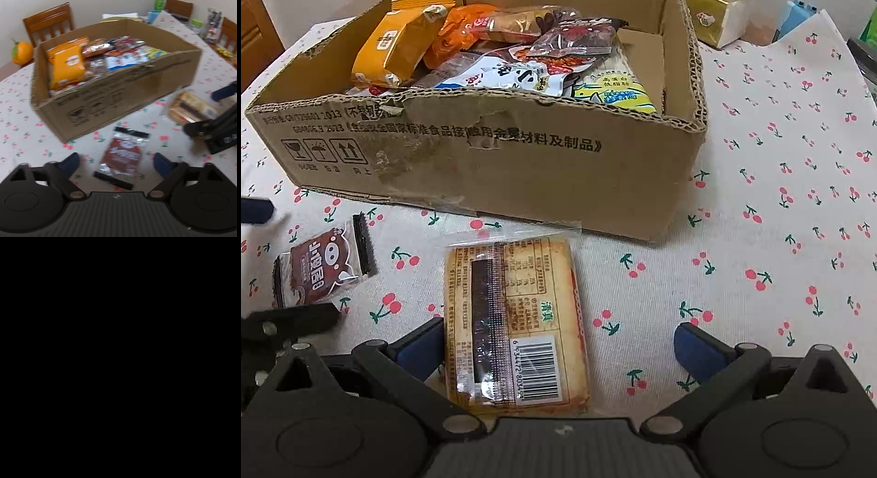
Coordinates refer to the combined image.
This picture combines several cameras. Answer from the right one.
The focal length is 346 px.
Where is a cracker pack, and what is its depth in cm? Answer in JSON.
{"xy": [513, 321], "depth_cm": 13.4}
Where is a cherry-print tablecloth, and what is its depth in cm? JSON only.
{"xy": [785, 186], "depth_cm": 20.4}
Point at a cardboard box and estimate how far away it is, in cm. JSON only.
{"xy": [529, 157], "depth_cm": 13.5}
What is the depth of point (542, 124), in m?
0.118
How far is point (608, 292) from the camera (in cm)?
16.3
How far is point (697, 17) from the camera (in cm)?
28.8
